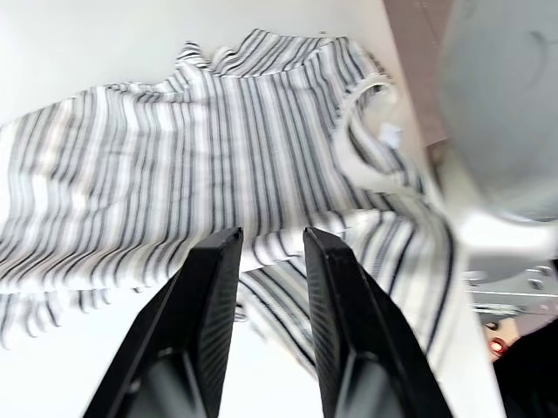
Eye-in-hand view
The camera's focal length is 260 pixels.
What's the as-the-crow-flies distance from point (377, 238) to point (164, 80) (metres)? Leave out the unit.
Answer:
0.314
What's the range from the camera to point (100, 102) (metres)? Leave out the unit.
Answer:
0.311
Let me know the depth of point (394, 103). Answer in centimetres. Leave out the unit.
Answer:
24.8
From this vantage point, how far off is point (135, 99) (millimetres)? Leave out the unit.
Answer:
296
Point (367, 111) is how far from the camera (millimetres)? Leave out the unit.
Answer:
241
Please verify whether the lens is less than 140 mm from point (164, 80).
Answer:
no
